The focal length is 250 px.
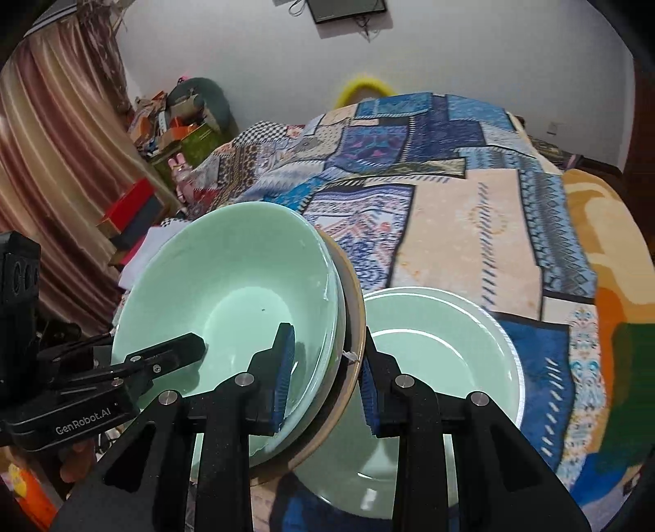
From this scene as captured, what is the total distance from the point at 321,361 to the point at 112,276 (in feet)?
5.793

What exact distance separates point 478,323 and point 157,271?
24.8 centimetres

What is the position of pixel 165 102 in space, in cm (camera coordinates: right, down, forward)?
(-107.5, -117.2, 120.5)

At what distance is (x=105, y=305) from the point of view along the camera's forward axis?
122.3 centimetres

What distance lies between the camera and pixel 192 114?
128.0cm

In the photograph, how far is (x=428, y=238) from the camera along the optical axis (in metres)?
0.279

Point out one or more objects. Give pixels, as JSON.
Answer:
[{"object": "orange-tan blanket", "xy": [594, 229]}, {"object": "striped curtain", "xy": [53, 172]}]

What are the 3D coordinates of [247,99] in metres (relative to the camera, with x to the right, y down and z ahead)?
(-0.491, -1.159, 1.358)

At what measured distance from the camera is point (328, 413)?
81 mm

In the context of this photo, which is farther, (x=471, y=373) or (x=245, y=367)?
(x=471, y=373)

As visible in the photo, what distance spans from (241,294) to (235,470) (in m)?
0.128

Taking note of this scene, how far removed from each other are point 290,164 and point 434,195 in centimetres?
41.4

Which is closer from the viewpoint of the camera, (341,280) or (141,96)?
(341,280)

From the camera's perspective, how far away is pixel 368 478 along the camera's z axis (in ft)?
0.455

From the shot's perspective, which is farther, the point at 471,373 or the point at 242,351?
the point at 471,373

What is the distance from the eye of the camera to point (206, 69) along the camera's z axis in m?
1.172

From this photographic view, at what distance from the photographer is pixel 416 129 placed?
0.580m

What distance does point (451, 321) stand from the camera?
19.1 cm
